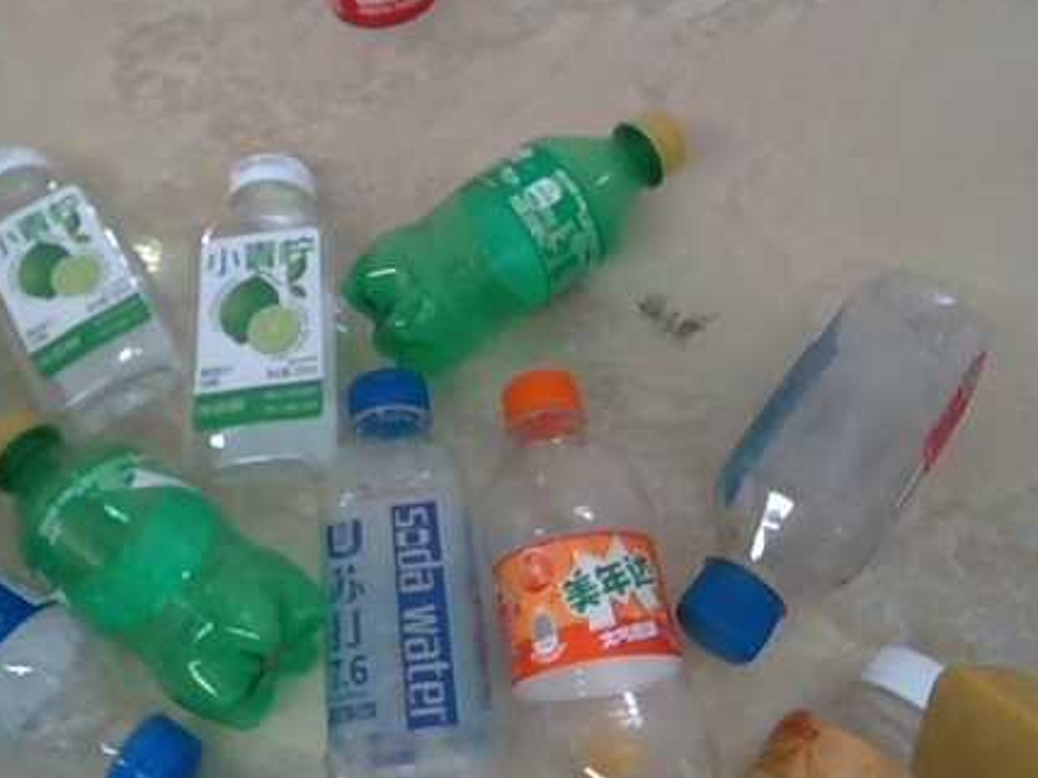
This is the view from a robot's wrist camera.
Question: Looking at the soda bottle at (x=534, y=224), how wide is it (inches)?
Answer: roughly 2.3in

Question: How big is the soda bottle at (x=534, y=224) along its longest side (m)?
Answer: roughly 0.159m

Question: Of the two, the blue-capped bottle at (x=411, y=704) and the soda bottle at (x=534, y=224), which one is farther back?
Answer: the soda bottle

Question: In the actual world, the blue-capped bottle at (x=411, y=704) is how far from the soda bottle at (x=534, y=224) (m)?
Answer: roughly 0.188m

